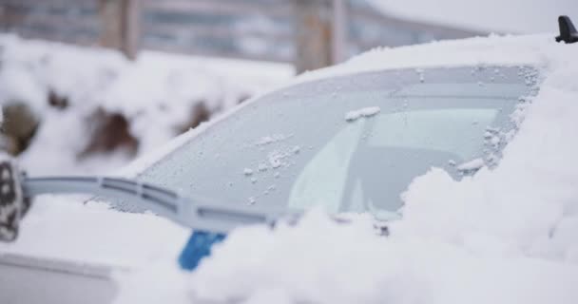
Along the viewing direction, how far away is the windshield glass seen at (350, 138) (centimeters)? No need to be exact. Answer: 247 cm
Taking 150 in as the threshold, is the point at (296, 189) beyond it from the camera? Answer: no
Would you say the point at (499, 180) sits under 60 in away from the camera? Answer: no
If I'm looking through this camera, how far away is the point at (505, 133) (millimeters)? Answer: 2204 mm
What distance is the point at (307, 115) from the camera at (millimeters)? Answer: 2528 mm
